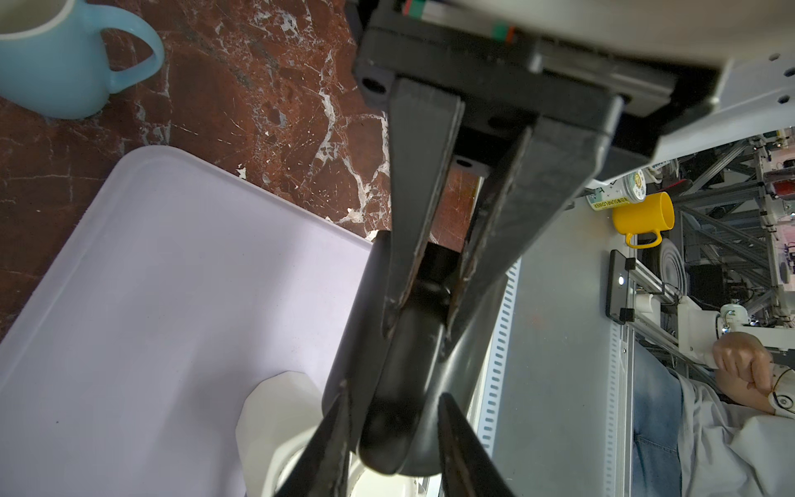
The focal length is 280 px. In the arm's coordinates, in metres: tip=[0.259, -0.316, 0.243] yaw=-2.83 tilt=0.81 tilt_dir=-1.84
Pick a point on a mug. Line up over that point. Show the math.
Mug: pixel (408, 387)
Going straight down, the gripper lands at: (396, 404)
Error right in the image ≈ 0.001 m
Error up in the image ≈ 0.007 m
Image right, in the arm's axes = (cos(yaw), sin(yaw)) = (cos(-2.83), sin(-2.83)) = (-0.952, -0.307)
Image up, in the arm's axes = (-sin(yaw), cos(yaw)) = (0.307, -0.952)
Move = error right × image right + error up × image up = 0.001 × (-0.952, -0.307) + 0.007 × (0.307, -0.952) = (0.001, -0.007) m
New position = tip + move = (0.259, -0.316) + (0.001, -0.007) = (0.260, -0.323) m
Distance to move = √(0.001² + (-0.007)²) = 0.007 m
Lined up before the move (within 0.02 m)? 0.007 < 0.02, so yes
